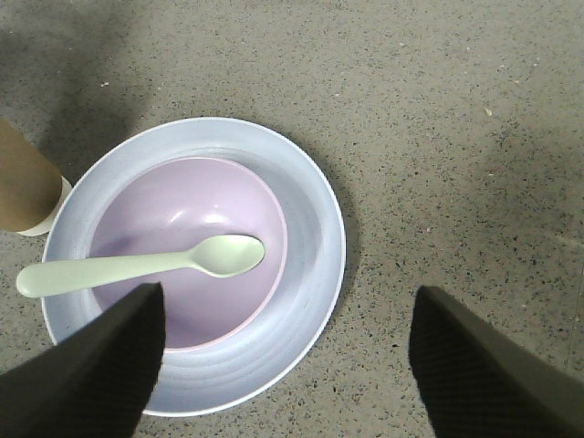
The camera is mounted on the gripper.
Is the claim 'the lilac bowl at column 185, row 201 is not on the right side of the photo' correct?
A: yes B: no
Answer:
A
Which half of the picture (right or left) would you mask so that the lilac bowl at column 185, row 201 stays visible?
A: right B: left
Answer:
A
